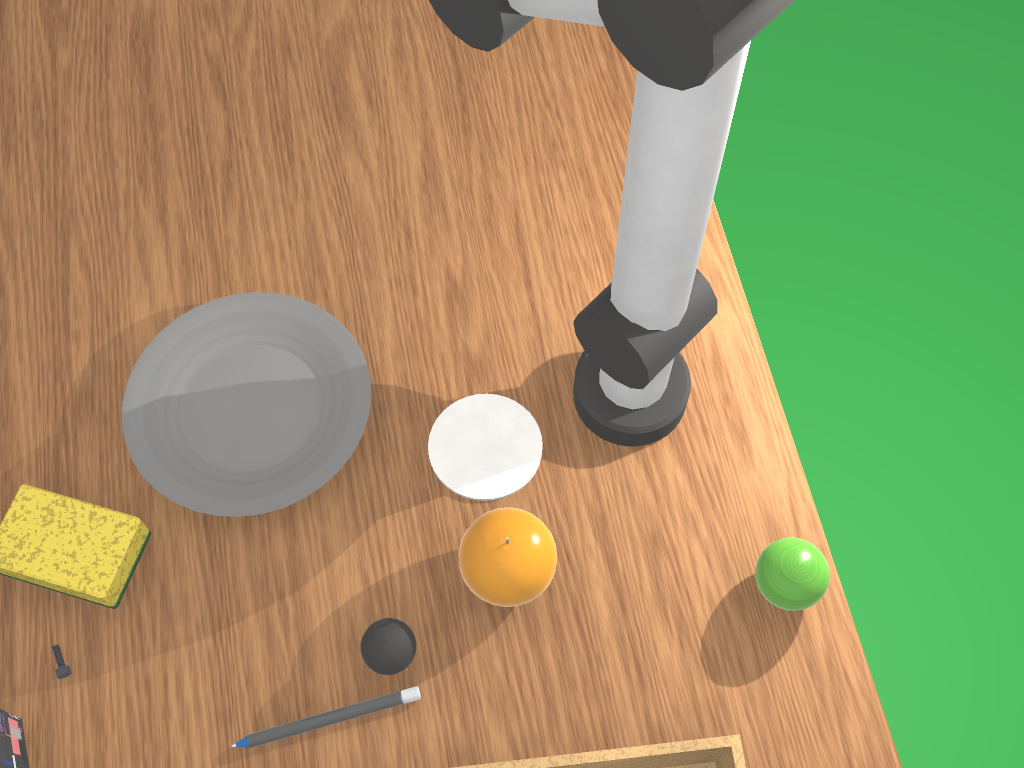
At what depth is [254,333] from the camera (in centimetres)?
102.3

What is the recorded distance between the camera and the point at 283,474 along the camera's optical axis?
0.962 meters

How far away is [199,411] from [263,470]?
0.269 feet

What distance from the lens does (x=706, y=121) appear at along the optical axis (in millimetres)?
633

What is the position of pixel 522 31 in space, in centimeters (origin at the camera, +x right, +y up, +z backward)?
(1.1, 36.4, -118.8)

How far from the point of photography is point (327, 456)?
96.4 cm

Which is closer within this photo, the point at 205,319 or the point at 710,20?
the point at 710,20

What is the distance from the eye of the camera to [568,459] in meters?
0.977

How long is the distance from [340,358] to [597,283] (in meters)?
0.243

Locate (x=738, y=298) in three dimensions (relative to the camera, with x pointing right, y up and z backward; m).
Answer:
(0.206, 0.078, -1.046)

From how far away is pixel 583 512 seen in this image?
95.6cm

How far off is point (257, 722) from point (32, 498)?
25.8 cm

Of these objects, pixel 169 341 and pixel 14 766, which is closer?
pixel 14 766

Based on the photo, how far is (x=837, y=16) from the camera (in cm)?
218.8

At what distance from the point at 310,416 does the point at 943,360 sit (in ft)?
4.048

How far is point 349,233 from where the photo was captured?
3.539 feet

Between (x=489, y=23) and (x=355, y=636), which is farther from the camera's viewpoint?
(x=355, y=636)
